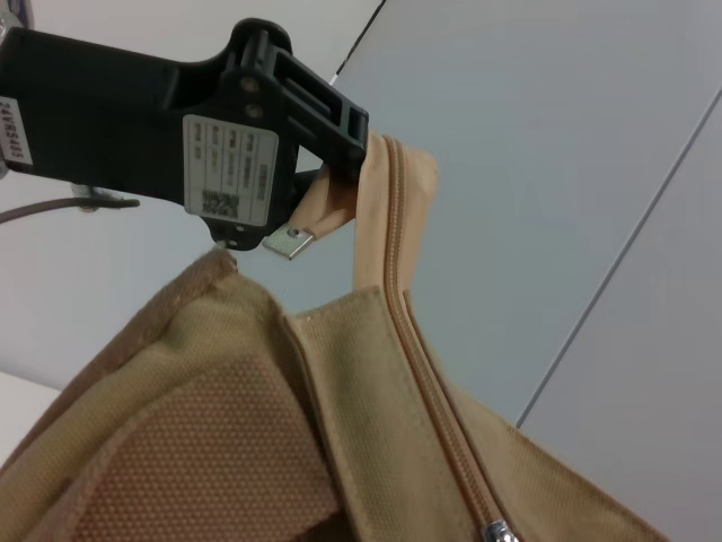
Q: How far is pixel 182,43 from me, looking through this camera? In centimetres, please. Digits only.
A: 67.0
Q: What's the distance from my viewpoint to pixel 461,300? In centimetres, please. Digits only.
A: 58.5
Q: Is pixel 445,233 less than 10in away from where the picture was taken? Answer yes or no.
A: no
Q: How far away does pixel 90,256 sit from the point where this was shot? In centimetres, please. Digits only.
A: 68.9
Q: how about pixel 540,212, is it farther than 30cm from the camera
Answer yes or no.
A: yes
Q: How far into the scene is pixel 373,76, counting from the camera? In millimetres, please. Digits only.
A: 762
